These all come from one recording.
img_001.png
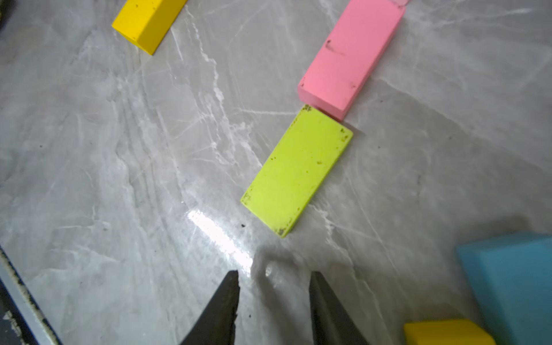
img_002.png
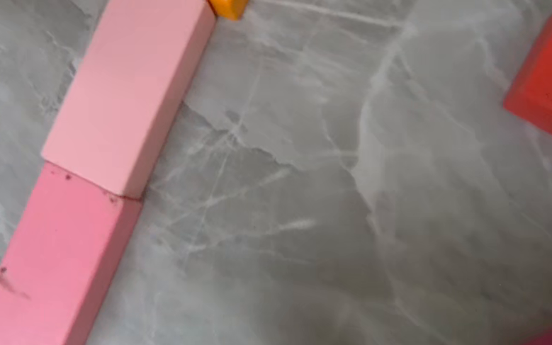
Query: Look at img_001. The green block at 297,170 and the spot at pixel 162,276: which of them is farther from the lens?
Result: The spot at pixel 162,276.
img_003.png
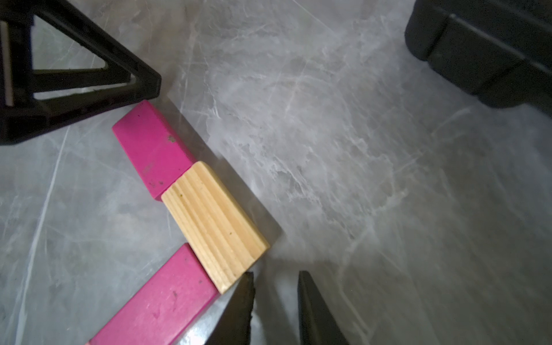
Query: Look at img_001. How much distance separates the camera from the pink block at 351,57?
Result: 10.1 centimetres.
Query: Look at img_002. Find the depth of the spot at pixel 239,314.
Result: 14.2 centimetres.
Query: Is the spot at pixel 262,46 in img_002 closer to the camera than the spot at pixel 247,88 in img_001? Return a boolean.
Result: False
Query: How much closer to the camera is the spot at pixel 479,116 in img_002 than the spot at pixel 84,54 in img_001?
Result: 2.5 centimetres.
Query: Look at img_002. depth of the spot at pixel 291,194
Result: 14.5 centimetres.
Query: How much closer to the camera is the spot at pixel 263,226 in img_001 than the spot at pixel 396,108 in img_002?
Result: 3.1 centimetres.
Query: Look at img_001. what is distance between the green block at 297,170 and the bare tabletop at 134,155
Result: 12.1 centimetres.
